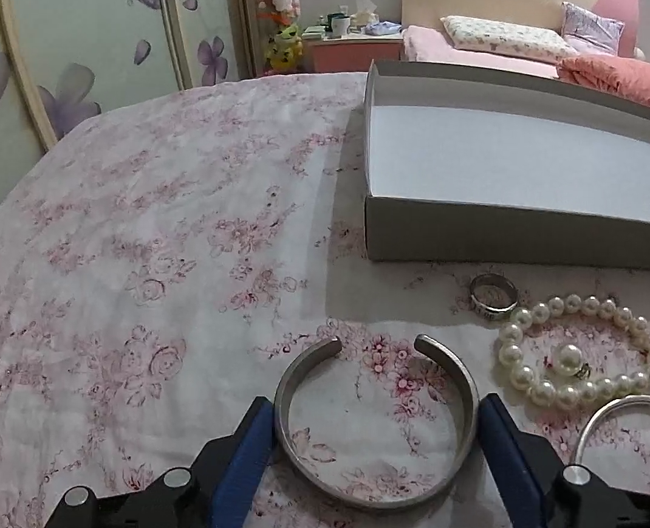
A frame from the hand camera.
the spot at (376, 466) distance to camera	106 millimeters
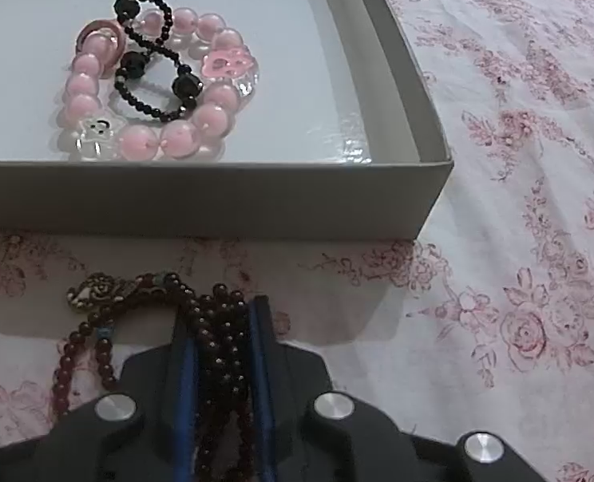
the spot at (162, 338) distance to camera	127 millimeters
